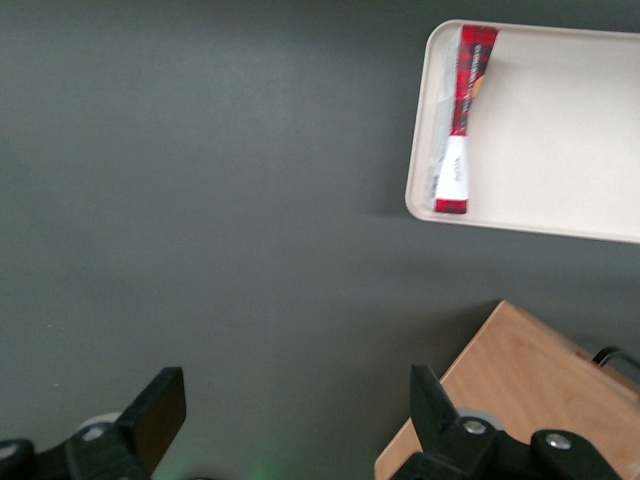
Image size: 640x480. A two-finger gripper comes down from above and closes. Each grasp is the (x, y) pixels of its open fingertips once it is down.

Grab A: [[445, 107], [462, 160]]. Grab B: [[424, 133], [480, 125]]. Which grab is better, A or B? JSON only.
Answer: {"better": "B", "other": "too_narrow"}

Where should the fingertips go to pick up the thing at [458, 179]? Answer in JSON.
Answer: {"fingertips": [[427, 117], [482, 120]]}

